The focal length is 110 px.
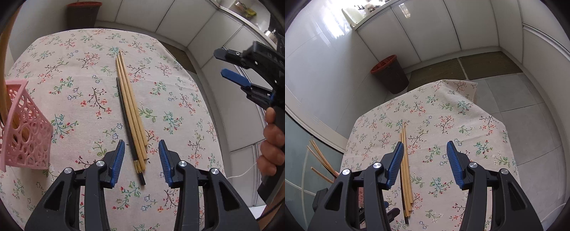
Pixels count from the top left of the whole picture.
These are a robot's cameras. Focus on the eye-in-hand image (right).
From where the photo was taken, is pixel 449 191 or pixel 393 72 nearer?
pixel 449 191

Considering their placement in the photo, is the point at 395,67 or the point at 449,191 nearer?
the point at 449,191

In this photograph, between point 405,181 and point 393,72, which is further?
point 393,72

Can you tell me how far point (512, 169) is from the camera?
16.3 cm

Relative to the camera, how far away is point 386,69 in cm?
75.1

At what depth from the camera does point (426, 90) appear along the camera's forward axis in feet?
1.238

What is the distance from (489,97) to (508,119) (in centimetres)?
18.3

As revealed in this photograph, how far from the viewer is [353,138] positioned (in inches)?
17.11

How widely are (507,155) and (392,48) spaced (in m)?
1.109

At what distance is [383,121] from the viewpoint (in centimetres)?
39.4

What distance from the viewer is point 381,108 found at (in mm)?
440

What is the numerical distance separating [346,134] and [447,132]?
0.638 m

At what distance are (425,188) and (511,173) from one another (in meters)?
0.193

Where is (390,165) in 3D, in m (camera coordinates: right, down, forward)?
(-0.028, 0.038, 0.080)

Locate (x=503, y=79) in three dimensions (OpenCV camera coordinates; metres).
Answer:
(0.546, -0.267, 0.592)

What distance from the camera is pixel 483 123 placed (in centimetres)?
24.7

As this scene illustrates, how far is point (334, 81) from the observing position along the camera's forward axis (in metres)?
0.510
